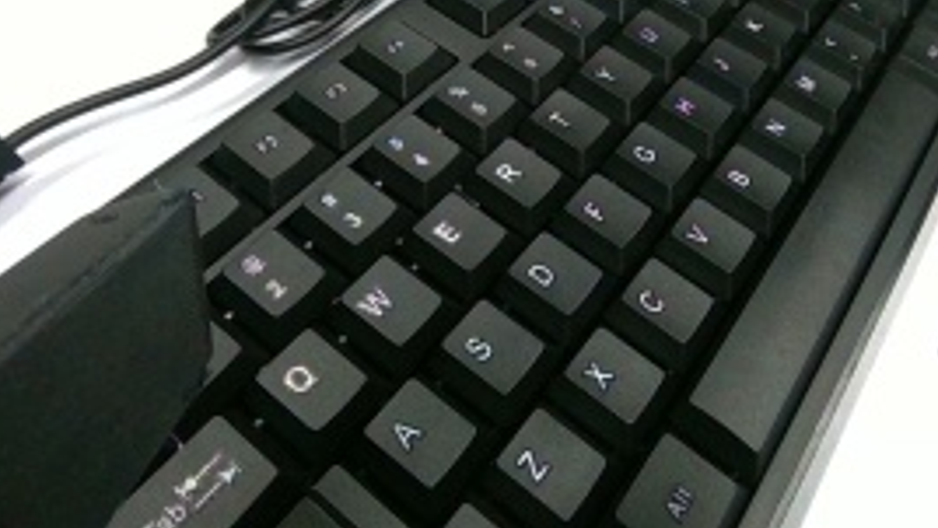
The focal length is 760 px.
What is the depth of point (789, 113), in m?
0.177
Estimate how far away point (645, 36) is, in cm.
18.6
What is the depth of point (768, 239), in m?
0.158
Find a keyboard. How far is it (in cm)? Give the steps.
Pixel: (565, 201)
Edges: (309, 61), (873, 318)
Apparent size = √((873 − 309)² + (318 − 61)²) = 620 px
Physical size ≈ 13.0 cm
Distance = focal length × physical size / apparent size = 760 × 13.0 / 620 = 15.9 cm
